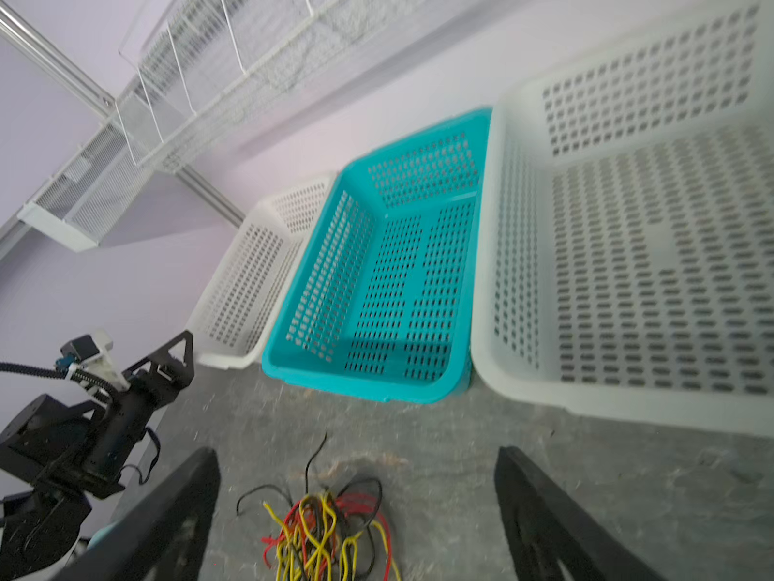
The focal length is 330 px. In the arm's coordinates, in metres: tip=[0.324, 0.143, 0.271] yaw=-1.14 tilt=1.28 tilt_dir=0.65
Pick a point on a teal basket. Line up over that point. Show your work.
Teal basket: at (372, 329)
Going straight down, the gripper lands at: (546, 544)
Error right in the image ≈ -0.142 m
Error up in the image ≈ 0.237 m
Image right, in the arm's axes = (cos(yaw), sin(yaw)) = (cos(-1.14), sin(-1.14)) = (0.418, -0.909)
Image up, in the arm's axes = (-sin(yaw), cos(yaw)) = (0.909, 0.418)
Move = error right × image right + error up × image up = -0.142 × (0.418, -0.909) + 0.237 × (0.909, 0.418) = (0.156, 0.228) m
Target = tip + move = (0.324, 0.143) + (0.156, 0.228) = (0.480, 0.371) m
Length of the move = √(0.156² + 0.228²) = 0.276 m
Lined up to begin with (within 0.02 m)? 0.276 ≥ 0.02, so no
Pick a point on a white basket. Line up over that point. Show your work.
White basket: at (646, 291)
Going straight down, the gripper lands at: (546, 544)
Error right in the image ≈ 0.147 m
Error up in the image ≈ 0.159 m
Image right, in the arm's axes = (cos(yaw), sin(yaw)) = (cos(-1.14), sin(-1.14)) = (0.418, -0.909)
Image up, in the arm's axes = (-sin(yaw), cos(yaw)) = (0.909, 0.418)
Move = error right × image right + error up × image up = 0.147 × (0.418, -0.909) + 0.159 × (0.909, 0.418) = (0.206, -0.067) m
Target = tip + move = (0.324, 0.143) + (0.206, -0.067) = (0.530, 0.076) m
Length of the move = √(0.206² + (-0.067)²) = 0.217 m
Lined up to begin with (within 0.02 m)? 0.217 ≥ 0.02, so no
